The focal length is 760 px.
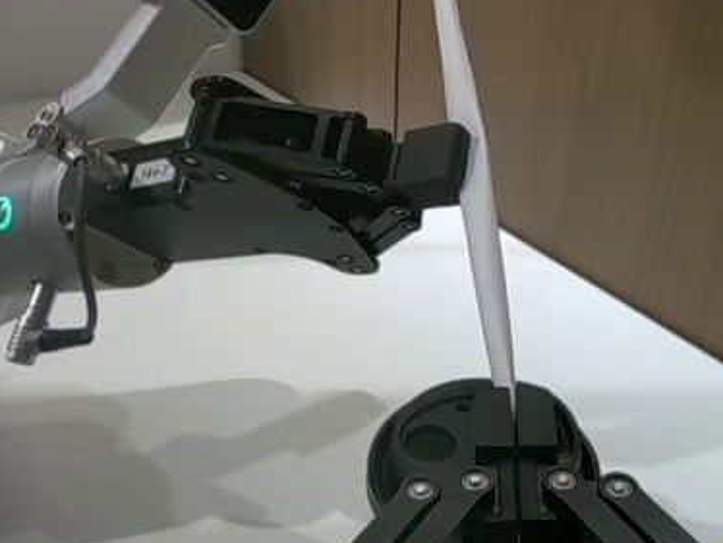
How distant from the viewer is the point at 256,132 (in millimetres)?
217

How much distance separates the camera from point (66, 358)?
50.9 cm

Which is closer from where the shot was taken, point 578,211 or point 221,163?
point 221,163

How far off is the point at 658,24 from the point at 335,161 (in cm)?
34.7

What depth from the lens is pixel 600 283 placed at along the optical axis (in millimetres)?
583

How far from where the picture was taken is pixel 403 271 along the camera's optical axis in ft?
1.95

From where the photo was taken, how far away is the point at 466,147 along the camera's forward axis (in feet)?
0.71

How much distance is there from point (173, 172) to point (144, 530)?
0.719ft

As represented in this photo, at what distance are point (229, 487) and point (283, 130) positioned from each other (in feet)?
0.84

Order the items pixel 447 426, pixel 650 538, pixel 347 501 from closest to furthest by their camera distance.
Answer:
pixel 650 538 → pixel 447 426 → pixel 347 501

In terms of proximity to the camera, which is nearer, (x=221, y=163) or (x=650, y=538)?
(x=650, y=538)

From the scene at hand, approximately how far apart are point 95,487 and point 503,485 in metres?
0.32

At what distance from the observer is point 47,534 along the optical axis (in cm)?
39.5

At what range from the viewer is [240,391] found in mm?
480

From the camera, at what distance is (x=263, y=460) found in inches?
16.92

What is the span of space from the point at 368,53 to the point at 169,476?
489 mm

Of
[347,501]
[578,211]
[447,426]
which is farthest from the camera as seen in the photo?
[578,211]

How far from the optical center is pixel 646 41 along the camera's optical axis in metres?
0.48

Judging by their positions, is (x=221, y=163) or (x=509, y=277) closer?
(x=221, y=163)

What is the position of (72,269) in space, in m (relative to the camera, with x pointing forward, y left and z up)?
(0.299, 0.106, 0.001)

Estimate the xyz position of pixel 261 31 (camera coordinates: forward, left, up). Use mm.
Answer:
(966, 123, 302)

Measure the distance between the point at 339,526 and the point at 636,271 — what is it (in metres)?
0.29

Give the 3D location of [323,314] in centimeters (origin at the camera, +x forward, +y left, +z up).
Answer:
(54.7, 2.5, -3.0)
